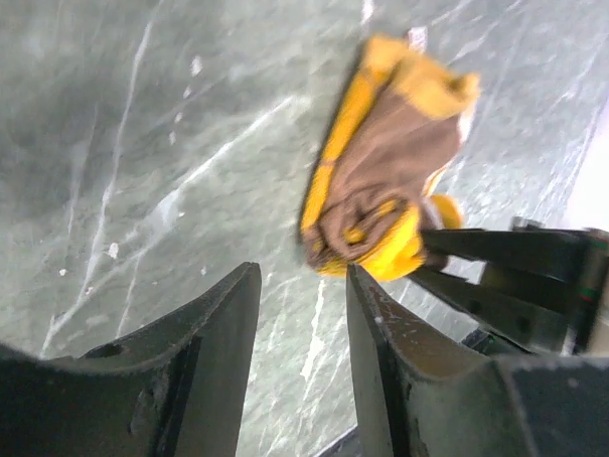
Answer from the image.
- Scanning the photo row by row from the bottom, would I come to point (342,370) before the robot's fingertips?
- yes
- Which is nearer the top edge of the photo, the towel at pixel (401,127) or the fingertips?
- the towel at pixel (401,127)
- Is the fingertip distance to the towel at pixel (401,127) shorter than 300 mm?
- yes
